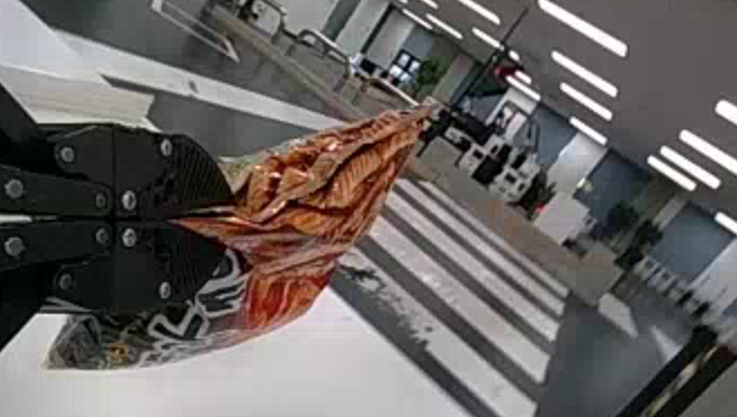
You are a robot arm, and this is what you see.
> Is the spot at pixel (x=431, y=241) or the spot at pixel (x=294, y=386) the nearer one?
the spot at pixel (x=294, y=386)
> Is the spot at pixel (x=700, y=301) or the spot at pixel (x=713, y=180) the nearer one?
the spot at pixel (x=713, y=180)
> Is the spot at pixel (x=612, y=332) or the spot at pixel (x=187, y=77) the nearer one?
the spot at pixel (x=187, y=77)
